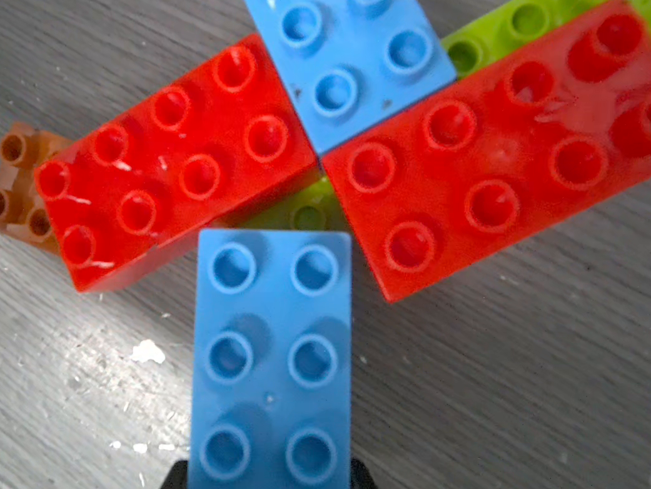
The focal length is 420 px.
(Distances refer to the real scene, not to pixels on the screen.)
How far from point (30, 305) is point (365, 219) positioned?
4.92 inches

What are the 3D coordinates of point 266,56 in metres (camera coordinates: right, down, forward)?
(-0.013, -0.038, 0.090)

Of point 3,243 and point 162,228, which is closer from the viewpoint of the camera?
point 162,228

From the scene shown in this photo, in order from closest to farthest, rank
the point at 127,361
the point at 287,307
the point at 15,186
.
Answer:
the point at 287,307
the point at 15,186
the point at 127,361

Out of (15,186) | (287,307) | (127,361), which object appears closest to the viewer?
(287,307)

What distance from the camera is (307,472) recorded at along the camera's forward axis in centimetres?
7.5

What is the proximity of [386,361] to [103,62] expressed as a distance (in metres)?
0.130

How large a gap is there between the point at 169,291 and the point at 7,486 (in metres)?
0.087

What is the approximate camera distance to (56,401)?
133mm

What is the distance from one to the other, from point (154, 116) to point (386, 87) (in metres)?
0.050

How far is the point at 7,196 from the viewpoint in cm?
10.9

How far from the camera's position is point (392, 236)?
0.079 metres

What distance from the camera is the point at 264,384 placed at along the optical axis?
0.255ft

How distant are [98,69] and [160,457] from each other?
0.123 metres

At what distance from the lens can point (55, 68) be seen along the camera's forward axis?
13.8 centimetres

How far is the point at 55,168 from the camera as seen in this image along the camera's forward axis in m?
0.094

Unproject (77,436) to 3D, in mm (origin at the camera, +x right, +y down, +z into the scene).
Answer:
(-83, 60, 132)

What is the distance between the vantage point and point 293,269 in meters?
0.078

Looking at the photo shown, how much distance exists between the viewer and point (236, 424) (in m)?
0.076

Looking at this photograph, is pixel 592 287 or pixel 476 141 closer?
pixel 476 141

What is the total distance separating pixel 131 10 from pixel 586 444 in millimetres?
183

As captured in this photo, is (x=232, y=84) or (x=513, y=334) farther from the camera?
(x=513, y=334)

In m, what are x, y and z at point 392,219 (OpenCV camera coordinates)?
(0.012, -0.004, 0.081)
